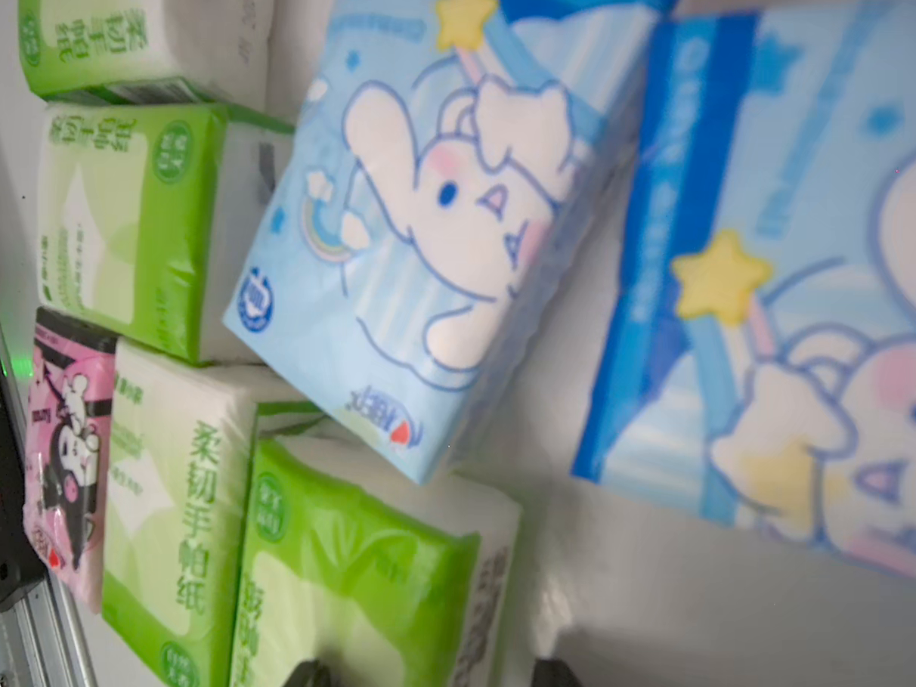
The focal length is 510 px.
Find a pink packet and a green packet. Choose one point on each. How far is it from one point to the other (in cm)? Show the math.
Pink packet: at (69, 400), depth ≈ 13.8 cm
Green packet: at (155, 190), depth ≈ 11.0 cm
Offset in the image plane ≈ 5.7 cm
Depth offset = 13.8 - 11.0 = 2.8 cm
Straight-line distance = √(offset in the image plane² + depth offset²) = √(5.7² + 2.8²) = 6.4 cm
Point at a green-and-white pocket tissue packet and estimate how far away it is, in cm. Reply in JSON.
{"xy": [190, 416], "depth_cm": 10.9}
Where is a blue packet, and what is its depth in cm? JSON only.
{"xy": [870, 385], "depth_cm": 4.8}
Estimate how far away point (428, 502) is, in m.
0.086
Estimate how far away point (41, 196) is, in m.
0.136
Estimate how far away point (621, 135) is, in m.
0.067
